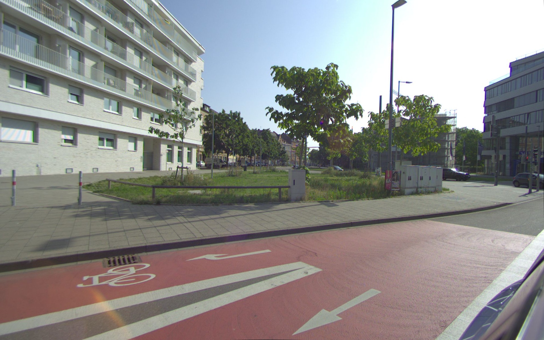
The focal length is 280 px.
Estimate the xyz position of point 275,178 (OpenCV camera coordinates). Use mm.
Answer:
(622, 970, 23258)

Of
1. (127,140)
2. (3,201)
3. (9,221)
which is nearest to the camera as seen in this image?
(9,221)

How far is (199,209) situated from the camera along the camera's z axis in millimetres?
7994

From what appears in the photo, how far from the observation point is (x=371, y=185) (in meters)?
15.9

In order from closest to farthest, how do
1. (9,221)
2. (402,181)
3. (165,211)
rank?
(9,221) < (165,211) < (402,181)

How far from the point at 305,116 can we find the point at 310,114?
0.34 meters

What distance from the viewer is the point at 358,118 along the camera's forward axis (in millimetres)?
12073

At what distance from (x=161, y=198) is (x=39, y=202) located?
11.0 ft

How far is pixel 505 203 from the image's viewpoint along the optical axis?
40.2 feet

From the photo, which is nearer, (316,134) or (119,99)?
(316,134)

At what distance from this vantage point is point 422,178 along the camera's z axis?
14395mm

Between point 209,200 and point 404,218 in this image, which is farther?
point 209,200

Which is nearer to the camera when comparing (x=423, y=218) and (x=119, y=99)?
(x=423, y=218)

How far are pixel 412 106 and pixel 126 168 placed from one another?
2545 centimetres

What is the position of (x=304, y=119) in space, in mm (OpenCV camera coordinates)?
(1551, -1961, 12086)

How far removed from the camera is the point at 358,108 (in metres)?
11.9

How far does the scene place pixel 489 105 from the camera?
214 feet

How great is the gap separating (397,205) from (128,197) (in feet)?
30.8

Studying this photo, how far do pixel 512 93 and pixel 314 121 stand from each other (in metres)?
67.0

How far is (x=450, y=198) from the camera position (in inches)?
504

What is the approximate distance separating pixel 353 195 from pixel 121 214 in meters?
8.40

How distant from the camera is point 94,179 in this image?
18.0m

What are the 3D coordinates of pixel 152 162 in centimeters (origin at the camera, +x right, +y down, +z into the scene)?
(-1397, -48, 3381)
